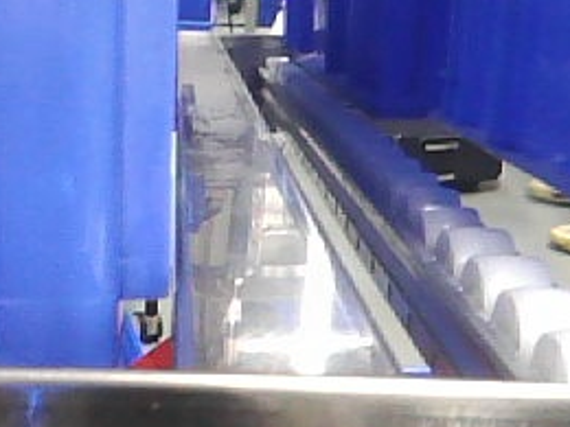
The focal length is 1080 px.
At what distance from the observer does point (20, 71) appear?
194 millimetres

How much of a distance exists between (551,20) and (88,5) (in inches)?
10.12

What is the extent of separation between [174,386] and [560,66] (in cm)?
26.2

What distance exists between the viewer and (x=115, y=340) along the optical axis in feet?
0.80

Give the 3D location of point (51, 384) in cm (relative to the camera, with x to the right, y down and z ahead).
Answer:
(-4.3, 3.2, 19.7)

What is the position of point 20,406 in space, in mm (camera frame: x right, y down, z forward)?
(-47, 34, 187)

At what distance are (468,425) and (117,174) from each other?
3.41 inches

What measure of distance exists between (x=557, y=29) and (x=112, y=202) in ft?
0.82

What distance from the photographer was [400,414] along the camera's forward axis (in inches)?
8.19

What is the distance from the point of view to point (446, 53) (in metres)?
0.59

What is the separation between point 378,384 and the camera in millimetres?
208

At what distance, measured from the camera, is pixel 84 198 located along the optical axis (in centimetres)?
22.6

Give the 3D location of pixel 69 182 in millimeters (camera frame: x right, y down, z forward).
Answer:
(-45, -7, 224)

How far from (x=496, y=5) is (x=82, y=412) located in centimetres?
35.8

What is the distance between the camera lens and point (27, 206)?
0.21 meters

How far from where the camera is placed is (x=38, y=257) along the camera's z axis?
21.9 centimetres

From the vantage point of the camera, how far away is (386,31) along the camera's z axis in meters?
0.65
